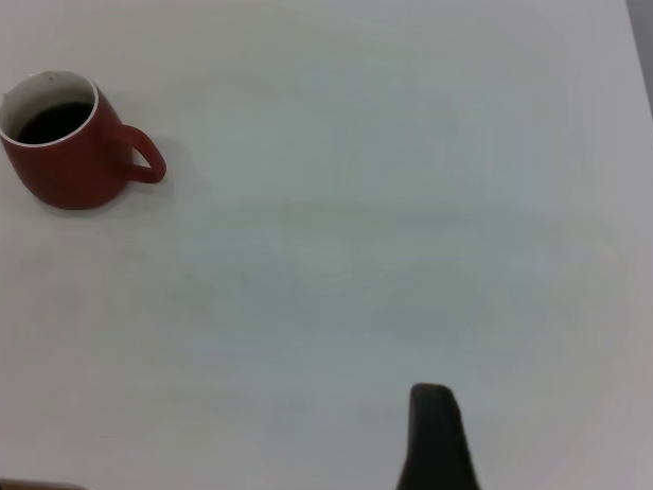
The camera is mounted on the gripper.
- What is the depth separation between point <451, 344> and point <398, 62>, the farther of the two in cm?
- 15.3 cm.
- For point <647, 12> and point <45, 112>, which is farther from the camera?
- Point <647, 12>.
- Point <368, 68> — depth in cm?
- 66.0 cm.
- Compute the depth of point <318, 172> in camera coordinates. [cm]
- 59.4 cm.
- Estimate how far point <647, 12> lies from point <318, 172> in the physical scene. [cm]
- 48.7 cm.
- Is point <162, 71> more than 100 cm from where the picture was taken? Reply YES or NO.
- NO.
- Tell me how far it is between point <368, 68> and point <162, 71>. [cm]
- 20.7 cm.
